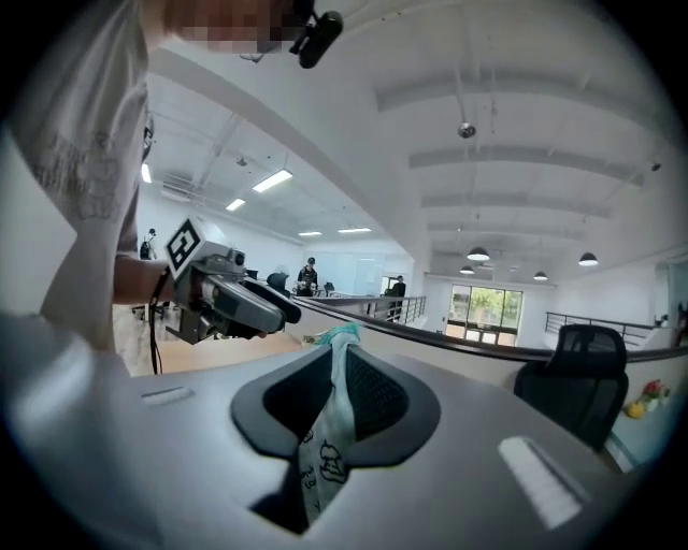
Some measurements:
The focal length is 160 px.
What is the distance between the camera and point <251, 254>, in m? No need to be exact. Reply in plain English. Answer: About 5.9 m from the camera.
Which of the two, point <398, 333> or point <287, 339>, is further from the camera? Reply in plain English. Answer: The farther one is point <287, 339>.
need distance point <463, 183> to point <277, 226>
Measure in m. No need to be exact. Reply in plain English. Answer: Straight line: 6.5 m.
Find the depth of point <463, 183>. Measure in m. No need to be exact. Reply in plain English. Answer: Close to 2.8 m.
What's the depth of point <277, 226> in this frame, in m? No need to be exact. Reply in plain English. Answer: 6.5 m or so.
Point <241, 175> is it farther from camera than point <334, 241>? True or false? Answer: false
Point <334, 241> from point <251, 254>, distance, in m? No need to be exact. Reply in plain English. Answer: Around 3.4 m, point to point.
